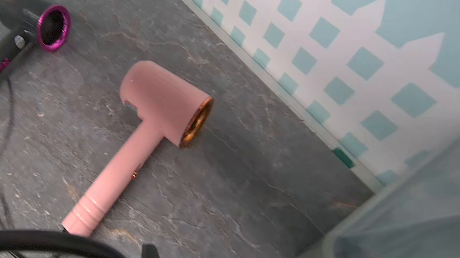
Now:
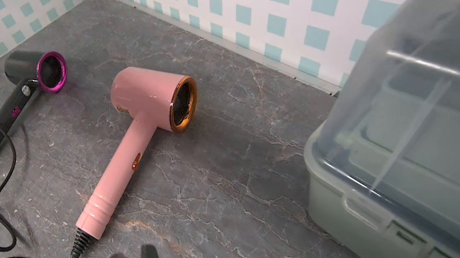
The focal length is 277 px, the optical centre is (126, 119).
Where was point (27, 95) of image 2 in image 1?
[20, 47]
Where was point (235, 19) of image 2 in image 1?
[263, 35]
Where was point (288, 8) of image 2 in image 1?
[323, 51]
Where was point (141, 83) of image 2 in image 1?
[159, 85]
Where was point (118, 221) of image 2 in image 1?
[105, 225]
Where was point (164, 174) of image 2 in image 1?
[159, 187]
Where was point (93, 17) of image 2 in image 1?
out of view
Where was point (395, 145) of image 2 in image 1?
out of view
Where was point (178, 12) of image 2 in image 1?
out of view
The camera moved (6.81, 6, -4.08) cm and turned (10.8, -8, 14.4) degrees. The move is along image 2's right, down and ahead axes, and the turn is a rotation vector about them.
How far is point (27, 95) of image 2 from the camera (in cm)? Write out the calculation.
Match in image 1: (20, 47)
Lens distortion: small, but non-square pixels can throw off triangulation
Depth ≈ 52.9 cm
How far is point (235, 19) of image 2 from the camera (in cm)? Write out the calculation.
Match in image 1: (263, 35)
Lens distortion: small, but non-square pixels can throw off triangulation
Depth ≈ 48.5 cm
